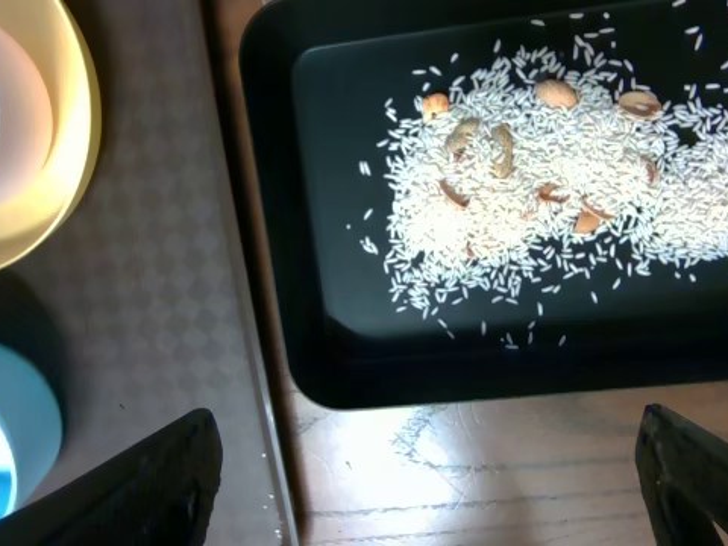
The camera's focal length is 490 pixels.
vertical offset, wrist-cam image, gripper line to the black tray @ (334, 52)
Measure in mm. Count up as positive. 69
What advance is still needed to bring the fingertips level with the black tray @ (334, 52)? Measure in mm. 195
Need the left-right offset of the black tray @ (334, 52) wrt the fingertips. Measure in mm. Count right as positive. -43
